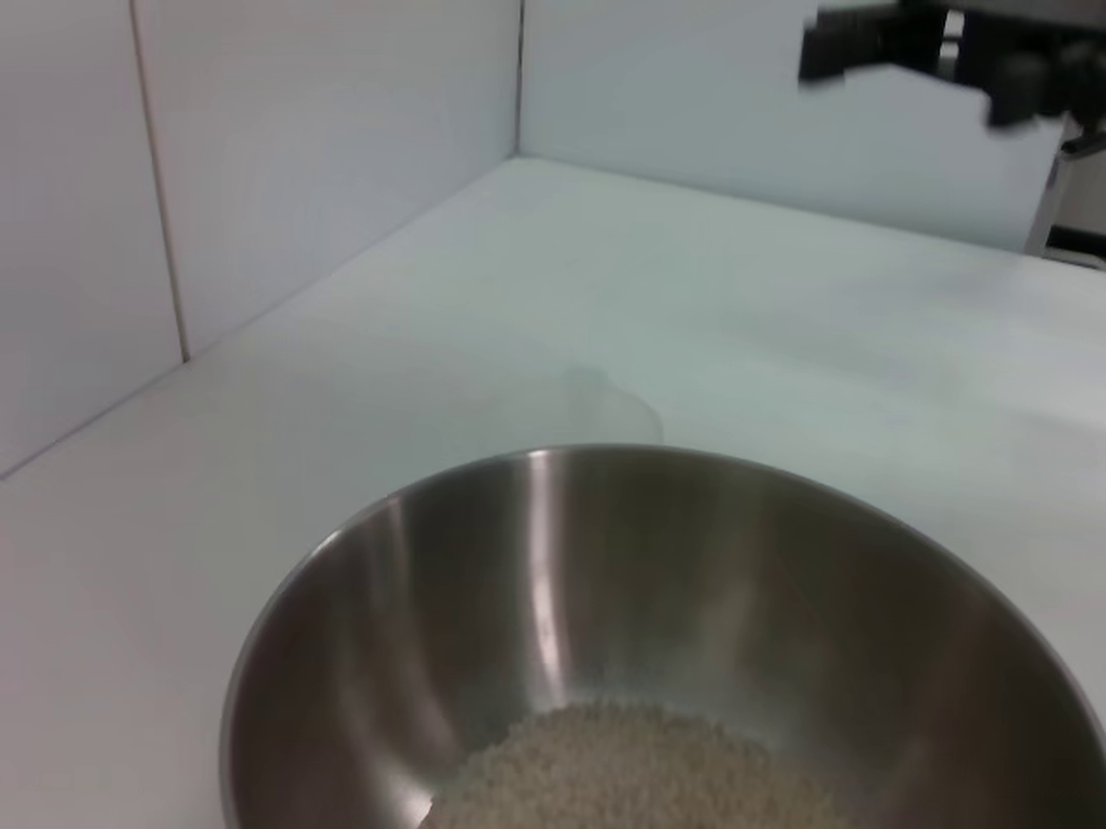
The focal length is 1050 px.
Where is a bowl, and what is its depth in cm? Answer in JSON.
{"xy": [434, 589], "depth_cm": 34.4}
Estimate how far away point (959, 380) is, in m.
0.595
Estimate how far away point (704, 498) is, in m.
0.365
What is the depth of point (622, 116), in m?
0.819
